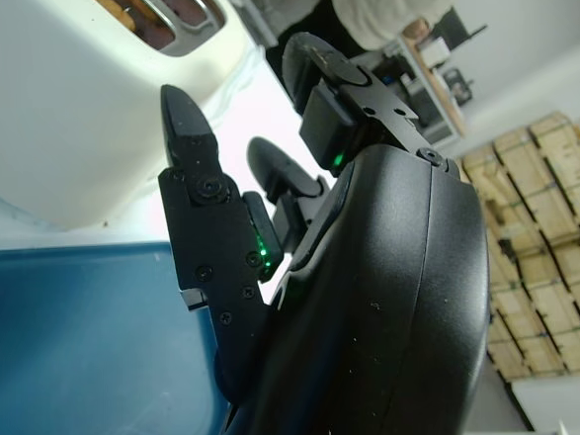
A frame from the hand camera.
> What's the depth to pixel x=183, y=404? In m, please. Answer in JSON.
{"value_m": 0.215}
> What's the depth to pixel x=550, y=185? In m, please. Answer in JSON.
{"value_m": 2.845}
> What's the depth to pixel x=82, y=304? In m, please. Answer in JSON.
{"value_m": 0.196}
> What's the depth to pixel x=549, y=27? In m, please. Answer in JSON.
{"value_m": 2.832}
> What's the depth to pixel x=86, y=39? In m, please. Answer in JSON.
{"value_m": 0.103}
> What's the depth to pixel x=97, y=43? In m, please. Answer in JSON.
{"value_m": 0.104}
